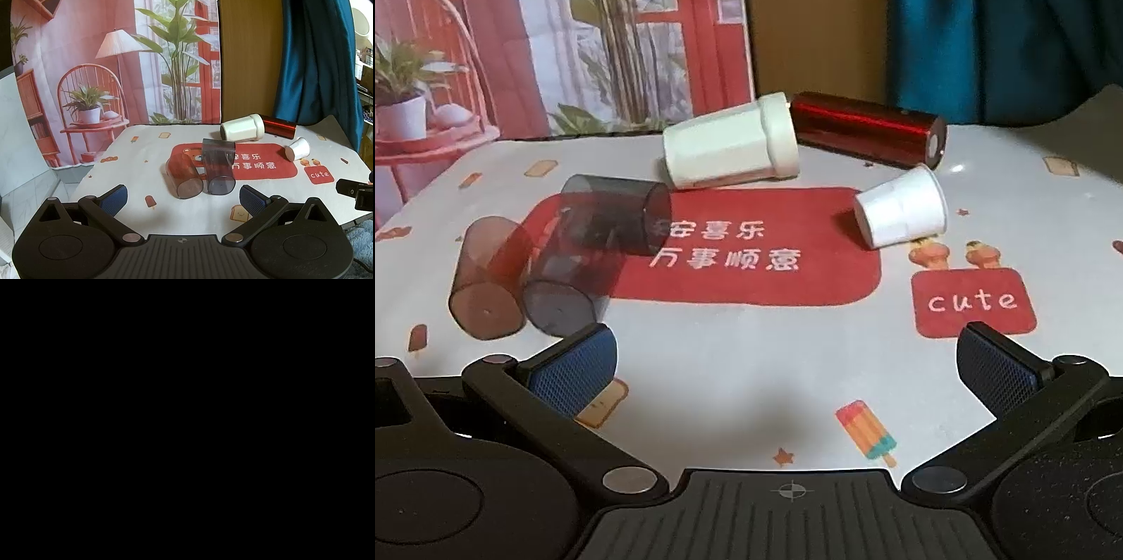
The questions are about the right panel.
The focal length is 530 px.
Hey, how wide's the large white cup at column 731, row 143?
3.0 inches
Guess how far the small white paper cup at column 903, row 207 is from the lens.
The depth is 16.5 inches.
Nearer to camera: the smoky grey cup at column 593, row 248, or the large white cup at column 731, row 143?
The closer one is the smoky grey cup.
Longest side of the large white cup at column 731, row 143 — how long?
About 5.2 inches, I think.
